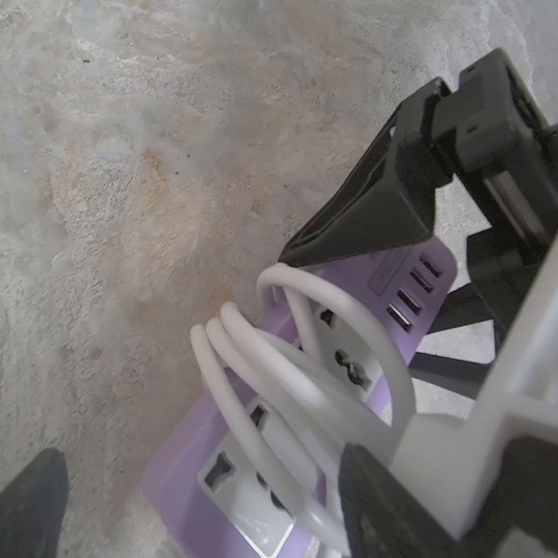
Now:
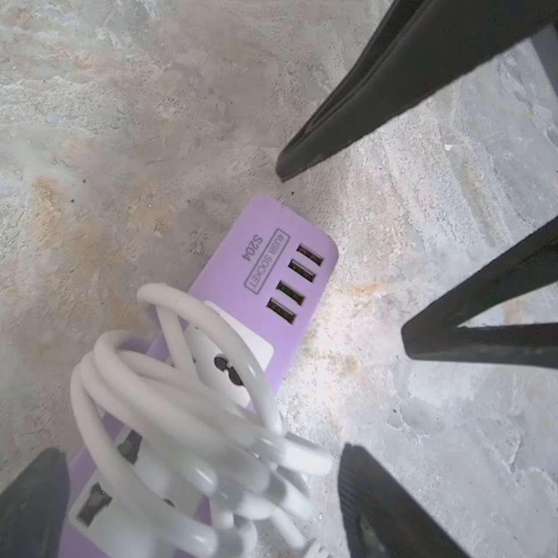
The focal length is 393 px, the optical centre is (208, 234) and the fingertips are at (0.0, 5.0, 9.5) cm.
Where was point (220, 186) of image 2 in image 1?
[316, 175]
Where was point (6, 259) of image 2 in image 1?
[114, 220]
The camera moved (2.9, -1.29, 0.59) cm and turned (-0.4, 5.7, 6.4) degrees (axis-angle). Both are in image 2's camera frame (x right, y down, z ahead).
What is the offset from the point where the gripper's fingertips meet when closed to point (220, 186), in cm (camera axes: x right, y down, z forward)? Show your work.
In image 1: (316, 175)
Lens distortion: small
With the camera's turn undone = (316, 175) rotated by (0.4, -5.7, -6.4) degrees = (268, 164)
Disparity in x = 268 - 220 = 48 px
Pixels from centre = 268 - 208 = 60 px
Depth = (focal length * move right - pixels from centre * move ahead) / disparity = (393 * 2.9 - 60 * 0.59) / 48 = (1139.7 - 35.4) / 48 = 1104.3 / 48 = 23.0 cm
Right of the camera ~ 0.7 cm
Down from the camera ~ -2.6 cm
From the fingertips = (right, down, depth) - fingertips = (0.7, -2.6, 23.0) - (0.0, 5.0, 9.5) = (0.7, -7.6, 13.5) cm
Would the fingertips close on that exact spot? no
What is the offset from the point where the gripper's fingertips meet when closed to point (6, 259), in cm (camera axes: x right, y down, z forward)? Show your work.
In image 1: (114, 220)
Lens distortion: small
With the camera's turn undone = (114, 220) rotated by (0.4, -5.7, -6.4) degrees = (70, 230)
Disparity in x = 70 - 6 = 64 px
Pixels from centre = 70 - 208 = -138 px
Depth = (focal length * move right - pixels from centre * move ahead) / disparity = (393 * 2.9 - (-138) * 0.59) / 64 = (1139.7 - (-81.42)) / 64 = 1221.12 / 64 = 19.1 cm
Right of the camera = (x - centre x) * depth / focal length = (6 - 208) * 19.1 / 393 = -9.8 cm
Down from the camera = (y - centre y) * depth / focal length = (259 - 234) * 19.1 / 393 = 1.2 cm
From the fingertips = (right, down, depth) - fingertips = (-9.8, 1.2, 19.1) - (0.0, 5.0, 9.5) = (-9.8, -3.8, 9.6) cm
Would the fingertips close on that exact spot? no
